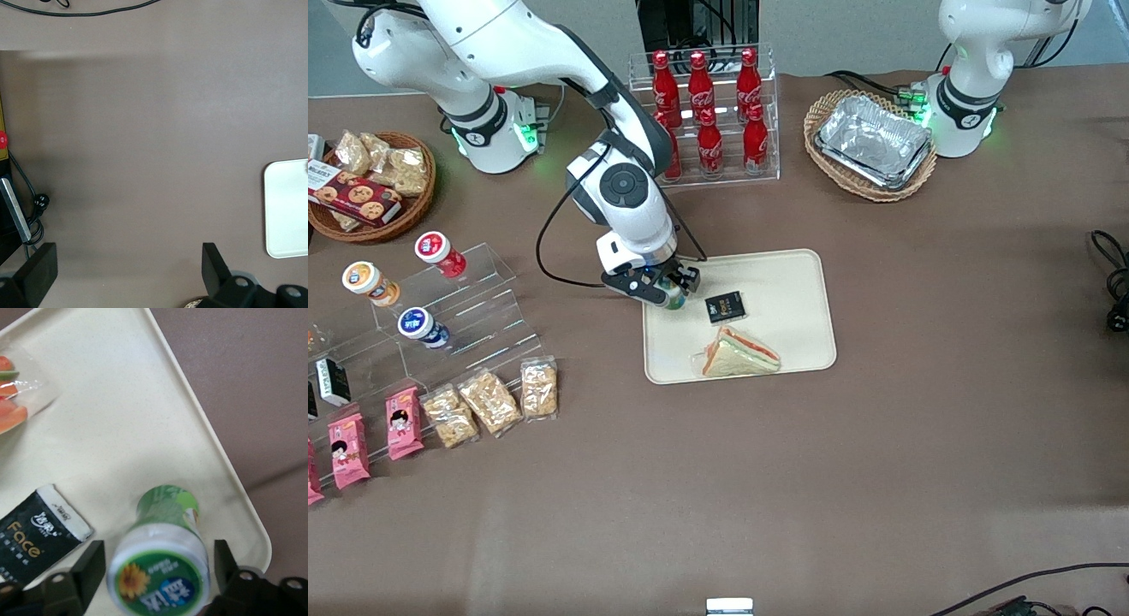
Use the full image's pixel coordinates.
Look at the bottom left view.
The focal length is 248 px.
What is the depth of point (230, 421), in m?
0.196
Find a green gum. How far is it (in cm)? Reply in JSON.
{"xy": [160, 554], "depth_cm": 12.1}
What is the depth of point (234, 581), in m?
0.100
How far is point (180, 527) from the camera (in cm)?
13.4
